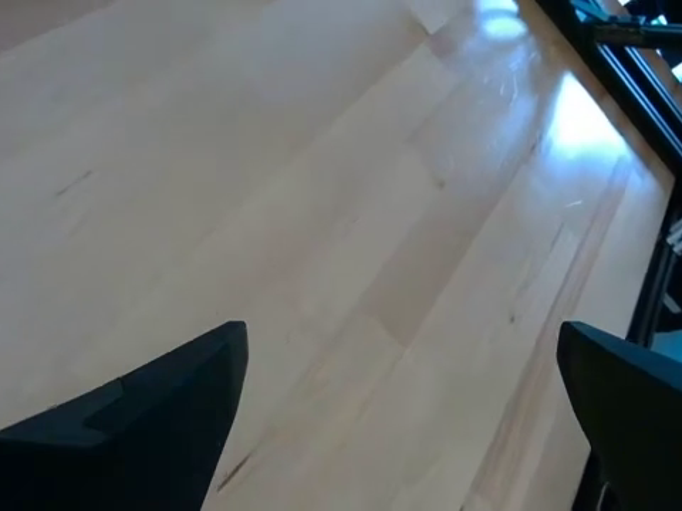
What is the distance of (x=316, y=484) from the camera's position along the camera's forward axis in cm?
25.7

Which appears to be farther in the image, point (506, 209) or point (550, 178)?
point (550, 178)

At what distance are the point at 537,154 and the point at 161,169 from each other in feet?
1.114

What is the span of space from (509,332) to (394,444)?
0.134 meters

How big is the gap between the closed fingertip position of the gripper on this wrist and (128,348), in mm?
176

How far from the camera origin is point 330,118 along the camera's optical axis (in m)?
0.332

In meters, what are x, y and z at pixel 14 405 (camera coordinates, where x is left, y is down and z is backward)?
(0.146, 0.067, -0.208)

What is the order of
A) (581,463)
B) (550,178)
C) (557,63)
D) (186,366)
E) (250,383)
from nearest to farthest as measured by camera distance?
(186,366) < (250,383) < (581,463) < (550,178) < (557,63)

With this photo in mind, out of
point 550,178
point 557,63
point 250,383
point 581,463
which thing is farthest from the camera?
point 557,63

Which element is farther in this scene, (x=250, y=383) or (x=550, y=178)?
(x=550, y=178)

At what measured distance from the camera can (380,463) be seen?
0.278m

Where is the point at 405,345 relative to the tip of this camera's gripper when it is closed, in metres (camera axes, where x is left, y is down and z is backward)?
(-0.030, 0.041, -0.199)

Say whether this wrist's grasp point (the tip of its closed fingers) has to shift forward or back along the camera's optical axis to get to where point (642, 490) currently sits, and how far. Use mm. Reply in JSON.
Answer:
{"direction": "back", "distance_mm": 32}

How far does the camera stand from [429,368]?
0.312m

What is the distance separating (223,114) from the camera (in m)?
0.294

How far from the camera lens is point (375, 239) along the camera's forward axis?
321mm

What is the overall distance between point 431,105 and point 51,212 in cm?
28.6

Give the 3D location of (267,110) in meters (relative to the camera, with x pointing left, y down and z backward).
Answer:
(0.049, -0.098, -0.310)

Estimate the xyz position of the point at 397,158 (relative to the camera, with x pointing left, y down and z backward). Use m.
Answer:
(-0.043, -0.074, -0.350)

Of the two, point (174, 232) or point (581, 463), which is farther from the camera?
point (581, 463)

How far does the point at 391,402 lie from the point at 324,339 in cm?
6.0

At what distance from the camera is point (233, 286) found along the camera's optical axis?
26.7cm

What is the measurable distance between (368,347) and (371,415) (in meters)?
0.042

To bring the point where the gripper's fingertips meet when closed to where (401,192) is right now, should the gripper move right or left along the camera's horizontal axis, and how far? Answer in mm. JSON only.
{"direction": "right", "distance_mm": 31}

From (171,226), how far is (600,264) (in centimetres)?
38.6

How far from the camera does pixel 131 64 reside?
27.6cm

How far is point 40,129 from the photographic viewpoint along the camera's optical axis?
0.799 ft
